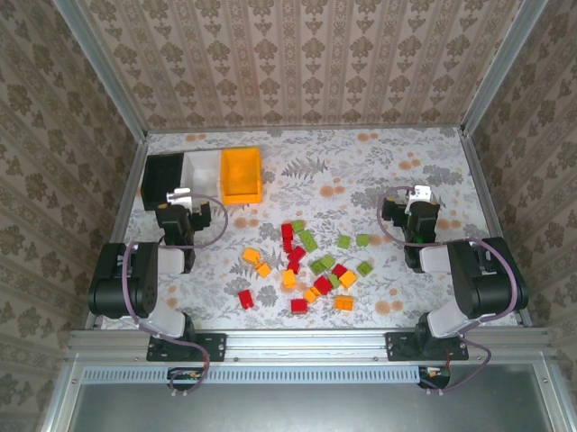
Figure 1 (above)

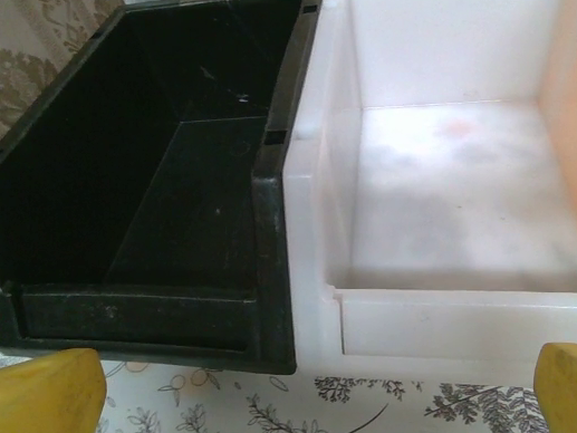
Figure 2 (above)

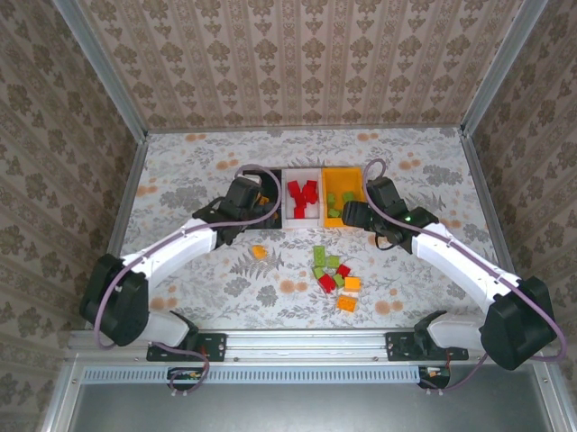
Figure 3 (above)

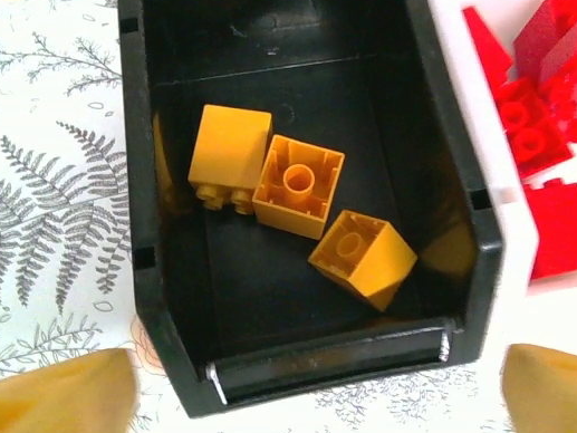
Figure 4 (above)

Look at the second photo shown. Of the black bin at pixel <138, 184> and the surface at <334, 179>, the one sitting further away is the black bin at pixel <138, 184>.
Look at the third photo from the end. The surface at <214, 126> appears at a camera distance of 28.6 cm.
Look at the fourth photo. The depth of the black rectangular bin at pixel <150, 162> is 15.0 cm.
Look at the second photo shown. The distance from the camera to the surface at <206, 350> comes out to 15.4 cm.
